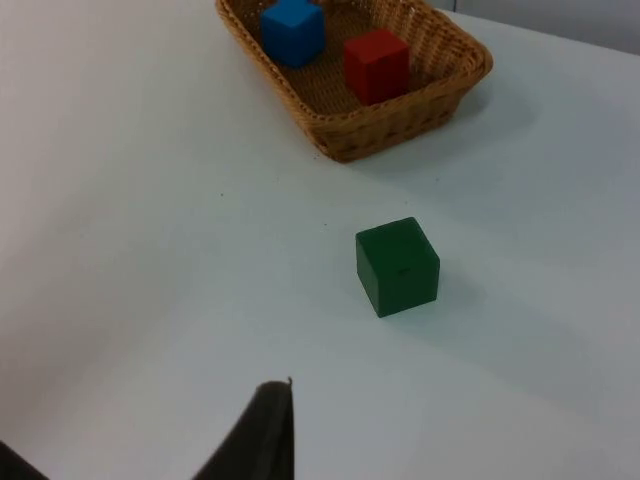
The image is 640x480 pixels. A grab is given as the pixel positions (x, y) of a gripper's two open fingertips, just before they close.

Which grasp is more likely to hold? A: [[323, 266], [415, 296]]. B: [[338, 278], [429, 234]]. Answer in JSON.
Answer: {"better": "B", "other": "finger_hits_object"}

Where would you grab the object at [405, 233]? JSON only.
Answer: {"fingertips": [[348, 265], [446, 276]]}

